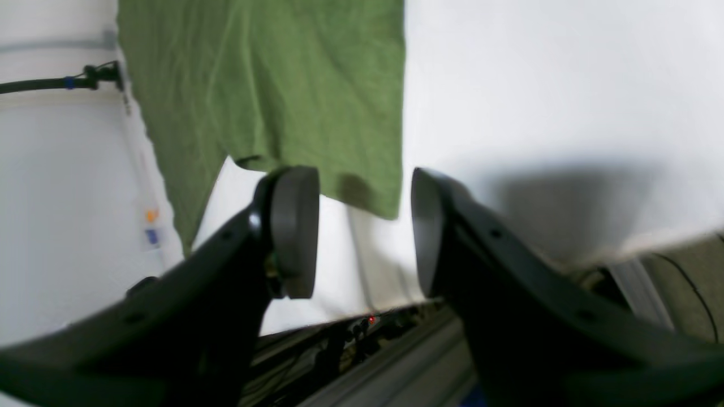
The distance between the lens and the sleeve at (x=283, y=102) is 16.8 cm.
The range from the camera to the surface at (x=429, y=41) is 9.9 cm.
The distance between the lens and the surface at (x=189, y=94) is 30.1 cm.
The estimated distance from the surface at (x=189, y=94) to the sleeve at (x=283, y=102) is 19.0 cm.
